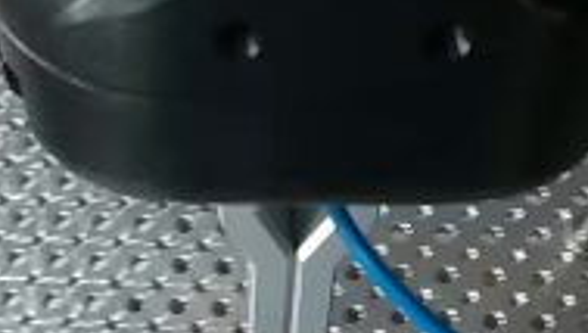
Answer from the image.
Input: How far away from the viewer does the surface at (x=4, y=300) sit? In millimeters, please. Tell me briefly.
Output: Around 433 millimetres.
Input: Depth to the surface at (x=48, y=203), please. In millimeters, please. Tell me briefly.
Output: About 450 millimetres.
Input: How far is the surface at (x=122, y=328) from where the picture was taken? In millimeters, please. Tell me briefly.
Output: Maybe 424 millimetres.
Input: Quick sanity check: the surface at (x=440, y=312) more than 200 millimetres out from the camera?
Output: yep
